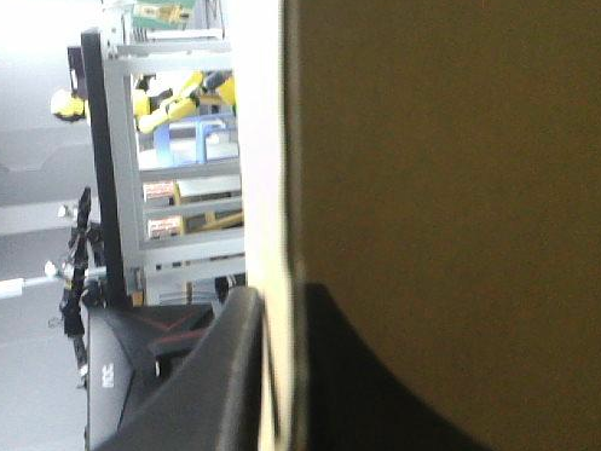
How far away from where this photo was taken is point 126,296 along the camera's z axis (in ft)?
5.95

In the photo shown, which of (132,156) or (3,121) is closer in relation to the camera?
(132,156)

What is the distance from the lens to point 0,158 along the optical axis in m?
4.93

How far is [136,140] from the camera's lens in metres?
1.78

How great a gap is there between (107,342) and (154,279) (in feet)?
1.16

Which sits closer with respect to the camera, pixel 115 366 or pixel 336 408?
pixel 336 408

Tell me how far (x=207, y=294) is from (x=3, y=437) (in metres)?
1.77

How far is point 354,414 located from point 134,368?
158.7 cm

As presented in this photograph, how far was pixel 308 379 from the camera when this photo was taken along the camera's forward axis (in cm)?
9.0

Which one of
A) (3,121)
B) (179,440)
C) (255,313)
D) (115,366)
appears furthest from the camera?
(3,121)

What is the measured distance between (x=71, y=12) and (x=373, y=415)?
5253 mm

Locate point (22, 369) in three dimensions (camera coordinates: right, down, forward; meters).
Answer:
(-1.719, 0.885, 3.748)

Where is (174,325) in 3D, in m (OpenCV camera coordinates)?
(-0.358, 0.284, 1.720)

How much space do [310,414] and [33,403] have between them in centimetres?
389.7

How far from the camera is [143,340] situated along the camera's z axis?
5.434ft

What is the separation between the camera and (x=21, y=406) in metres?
3.50

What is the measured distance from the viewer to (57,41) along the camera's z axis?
15.500 ft

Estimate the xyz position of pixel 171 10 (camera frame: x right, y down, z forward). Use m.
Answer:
(-0.769, -1.281, 3.443)

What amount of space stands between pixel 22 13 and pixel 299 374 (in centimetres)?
529.3

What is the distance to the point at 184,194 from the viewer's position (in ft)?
12.05

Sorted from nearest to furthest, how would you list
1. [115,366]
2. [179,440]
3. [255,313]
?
[179,440]
[255,313]
[115,366]

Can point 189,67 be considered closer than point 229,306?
No

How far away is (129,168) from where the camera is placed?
5.707 feet
